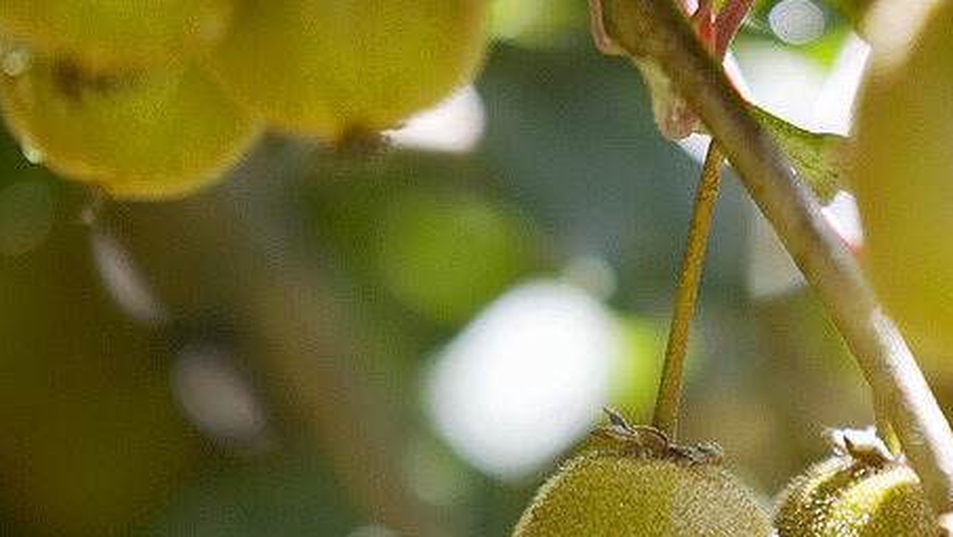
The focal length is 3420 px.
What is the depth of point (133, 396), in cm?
105.1
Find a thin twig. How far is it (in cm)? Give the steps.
Location: (686, 293)
Endpoints: (663, 434), (714, 142)
Apparent size = √((714 - 663)² + (434 - 142)²) = 296 px
Physical size ≈ 4.7 cm
Depth = focal length × physical size / apparent size = 3420 × 4.7 / 296 = 54.3 cm
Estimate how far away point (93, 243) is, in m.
1.007
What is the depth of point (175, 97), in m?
0.531
